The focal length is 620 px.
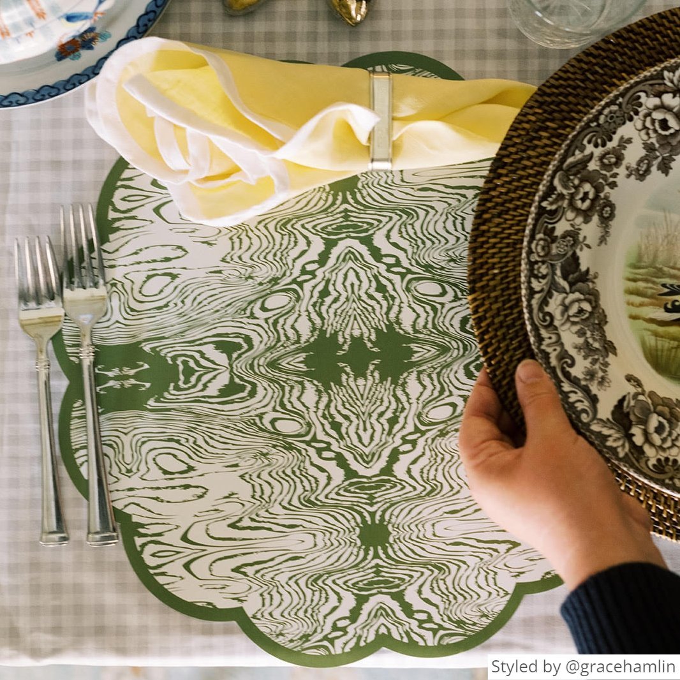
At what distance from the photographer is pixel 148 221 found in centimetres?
57

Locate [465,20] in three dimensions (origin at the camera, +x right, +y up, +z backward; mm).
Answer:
(113, 288, -561)

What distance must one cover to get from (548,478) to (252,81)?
37 centimetres

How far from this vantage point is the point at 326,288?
1.87 feet

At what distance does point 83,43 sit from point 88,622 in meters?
0.51

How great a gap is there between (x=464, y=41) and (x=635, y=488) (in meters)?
0.41

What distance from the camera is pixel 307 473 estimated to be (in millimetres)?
567

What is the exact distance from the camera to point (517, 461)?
46 cm

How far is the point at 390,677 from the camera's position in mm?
852

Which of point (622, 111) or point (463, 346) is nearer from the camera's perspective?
point (622, 111)

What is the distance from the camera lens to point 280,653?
22.5 inches

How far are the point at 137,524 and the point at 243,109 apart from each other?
373mm

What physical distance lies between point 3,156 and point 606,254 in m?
0.54

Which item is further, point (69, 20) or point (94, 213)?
point (94, 213)

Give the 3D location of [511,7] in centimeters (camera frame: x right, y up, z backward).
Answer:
(15, 29, -55)

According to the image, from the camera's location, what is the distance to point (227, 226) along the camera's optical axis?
0.55 meters

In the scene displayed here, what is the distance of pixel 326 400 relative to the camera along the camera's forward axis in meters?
0.57

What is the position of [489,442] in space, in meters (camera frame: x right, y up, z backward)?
(0.11, -0.08, -0.47)

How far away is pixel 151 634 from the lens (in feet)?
1.88

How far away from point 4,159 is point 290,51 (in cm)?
28
